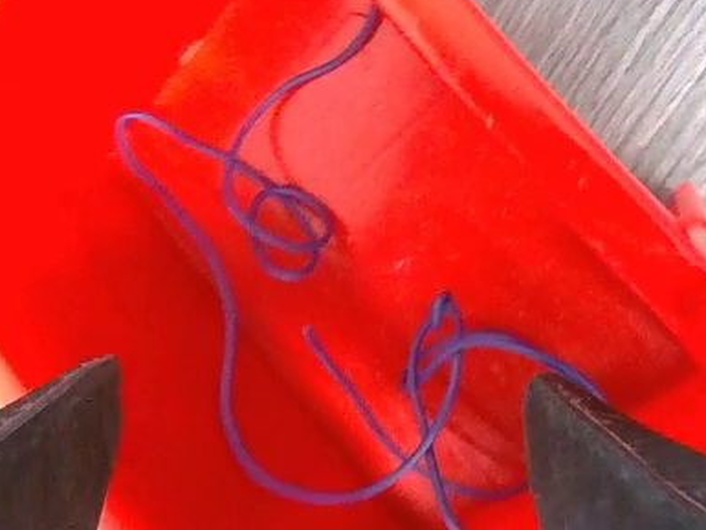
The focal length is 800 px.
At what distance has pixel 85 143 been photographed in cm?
20.8

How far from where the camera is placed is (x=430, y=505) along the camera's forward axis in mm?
213

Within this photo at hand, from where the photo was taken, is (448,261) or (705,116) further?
(448,261)

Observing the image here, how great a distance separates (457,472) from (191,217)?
10.0 centimetres

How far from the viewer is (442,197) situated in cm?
19.5

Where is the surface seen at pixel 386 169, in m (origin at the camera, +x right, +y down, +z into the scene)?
(0.008, -0.024, 0.199)

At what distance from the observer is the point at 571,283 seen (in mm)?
187

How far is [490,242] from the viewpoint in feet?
0.632

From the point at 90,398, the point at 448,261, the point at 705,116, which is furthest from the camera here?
the point at 448,261

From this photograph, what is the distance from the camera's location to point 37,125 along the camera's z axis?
18.4 cm

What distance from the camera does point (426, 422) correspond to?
207mm

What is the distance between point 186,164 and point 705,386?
142mm

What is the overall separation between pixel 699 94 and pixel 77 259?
150 mm

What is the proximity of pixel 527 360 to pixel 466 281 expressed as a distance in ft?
0.080

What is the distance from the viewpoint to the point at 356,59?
7.73 inches

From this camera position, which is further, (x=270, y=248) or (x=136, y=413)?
(x=270, y=248)

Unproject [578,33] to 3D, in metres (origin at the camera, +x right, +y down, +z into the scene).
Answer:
(0.050, -0.051, 0.179)
